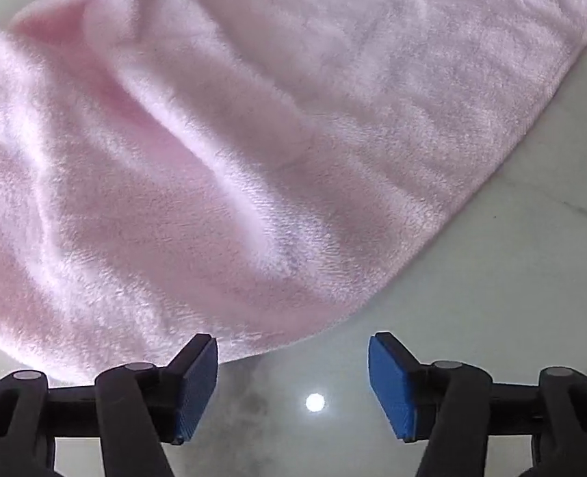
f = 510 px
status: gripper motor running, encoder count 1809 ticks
1. Which sits in front relative to the camera, pixel (320, 33) or pixel (475, 318)?
pixel (475, 318)
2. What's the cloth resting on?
A smooth, pale grey surface
3. How far back from the lens is pixel (179, 96)? I need it in centimetres. Roughly is fine.
23 cm
4. How far apart are the pink towel @ (285, 96) and the marble tabletop @ (524, 315) in real space, point to point? I need it in centimetres. Roughly is fine.
14 cm
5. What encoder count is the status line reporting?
1809 ticks
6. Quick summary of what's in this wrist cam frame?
A pink cloth lies partly folded on a smooth grey-white surface, with two dark gripper fingers at the bottom of the view.
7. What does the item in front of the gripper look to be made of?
Soft, fuzzy fabric
8. Distance of the marble tabletop @ (524, 315) from the lens? I need it in centimetres. Roughly is fine.
18 cm
